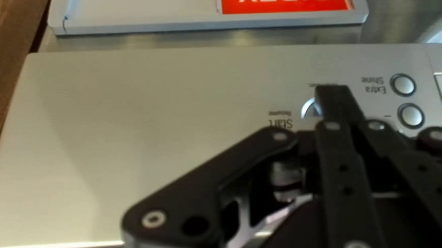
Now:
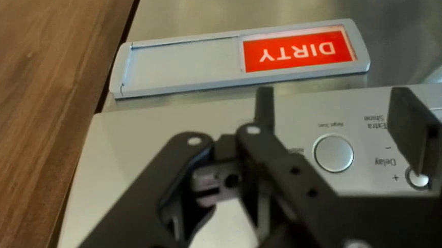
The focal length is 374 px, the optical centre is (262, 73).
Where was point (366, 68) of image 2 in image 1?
[363, 19]
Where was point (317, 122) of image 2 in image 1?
[308, 82]
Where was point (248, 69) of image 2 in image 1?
[225, 10]
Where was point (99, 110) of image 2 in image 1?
[35, 48]
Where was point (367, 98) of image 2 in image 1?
[364, 56]
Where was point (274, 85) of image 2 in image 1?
[256, 32]
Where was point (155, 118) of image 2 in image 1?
[108, 64]
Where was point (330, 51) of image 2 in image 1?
out of view
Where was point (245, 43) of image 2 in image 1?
out of view
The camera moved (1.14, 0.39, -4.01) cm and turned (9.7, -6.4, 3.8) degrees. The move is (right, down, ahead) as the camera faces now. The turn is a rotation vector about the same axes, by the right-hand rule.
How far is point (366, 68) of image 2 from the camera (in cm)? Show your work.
Match in image 1: (363, 19)
Lens distortion: small
With the camera's turn undone = (363, 19) rotated by (-9.7, 6.4, -3.8) degrees = (406, 74)
Disparity in x = 406 − 366 = 40 px
Pixels from centre = 406 − 262 = 144 px
Depth = (focal length × move right − pixels from centre × move ahead) / disparity = (374 × 1.14 − 144 × (-4.01)) / 40 = (426.36 − (-577.44)) / 40 = 1003.8 / 40 = 25.1 cm
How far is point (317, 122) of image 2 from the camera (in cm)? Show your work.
Match in image 1: (308, 82)
Lens distortion: small
With the camera's turn undone = (308, 82) rotated by (-9.7, 6.4, -3.8) degrees = (355, 142)
Disparity in x = 355 − 317 = 38 px
Pixels from centre = 355 − 262 = 93 px
Depth = (focal length × move right − pixels from centre × move ahead) / disparity = (374 × 1.14 − 93 × (-4.01)) / 38 = (426.36 − (-372.93)) / 38 = 799.29 / 38 = 21.0 cm
